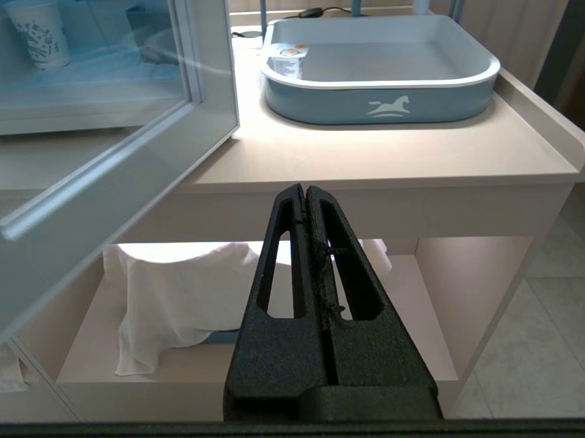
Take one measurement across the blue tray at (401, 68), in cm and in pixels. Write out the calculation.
True size ≈ 32.6 cm
Opposite edges: (263, 73), (500, 66)
Apparent size = √((500 - 263)² + (73 - 66)²) = 237 px
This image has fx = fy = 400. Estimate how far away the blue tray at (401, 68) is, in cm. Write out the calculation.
Distance from the camera = focal length · true size / apparent size = 400 · 32.6 / 237 = 55.0 cm
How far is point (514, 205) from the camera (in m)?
0.485
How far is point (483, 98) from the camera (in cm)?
54.2
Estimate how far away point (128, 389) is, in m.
0.825
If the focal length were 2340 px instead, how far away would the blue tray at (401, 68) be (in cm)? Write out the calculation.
Distance from the camera = focal length · true size / apparent size = 2340 · 32.6 / 237 = 321.9 cm
